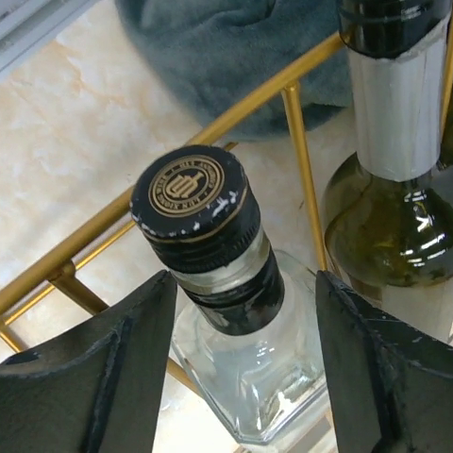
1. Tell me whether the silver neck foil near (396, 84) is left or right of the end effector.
Right
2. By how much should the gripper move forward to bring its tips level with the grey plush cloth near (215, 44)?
Around 6.7 inches
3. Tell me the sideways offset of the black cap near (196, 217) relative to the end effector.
Left: 0.4 inches
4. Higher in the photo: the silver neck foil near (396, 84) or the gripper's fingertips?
The silver neck foil near (396, 84)
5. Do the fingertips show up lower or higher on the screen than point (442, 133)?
Lower
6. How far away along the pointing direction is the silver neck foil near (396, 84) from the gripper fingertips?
Around 0.9 inches
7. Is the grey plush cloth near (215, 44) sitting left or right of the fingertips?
Left
